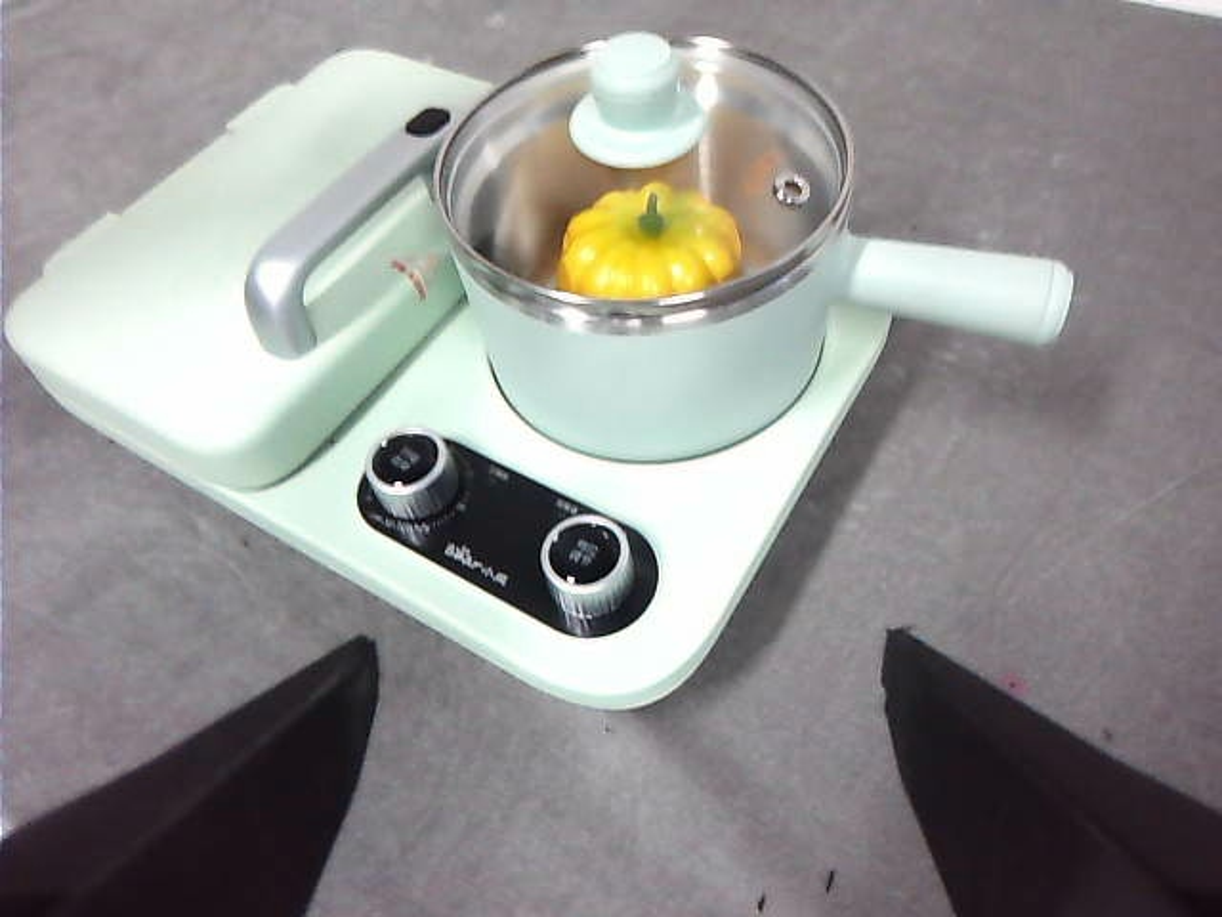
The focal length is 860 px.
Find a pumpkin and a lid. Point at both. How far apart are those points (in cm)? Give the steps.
Pumpkin: pixel (650, 241), depth ≈ 35.5 cm
Lid: pixel (640, 144), depth ≈ 30.2 cm
Offset in the image plane ≈ 2.1 cm
Depth offset = 35.5 - 30.2 = 5.3 cm
Straight-line distance = sqrt(offset in the image plane^2 + depth offset^2) = sqrt(2.1^2 + 5.3^2) = 5.7 cm
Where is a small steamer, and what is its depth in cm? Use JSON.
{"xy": [659, 365], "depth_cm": 30.5}
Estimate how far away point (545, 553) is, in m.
0.313
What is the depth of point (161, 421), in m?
0.349
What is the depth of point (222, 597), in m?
0.398
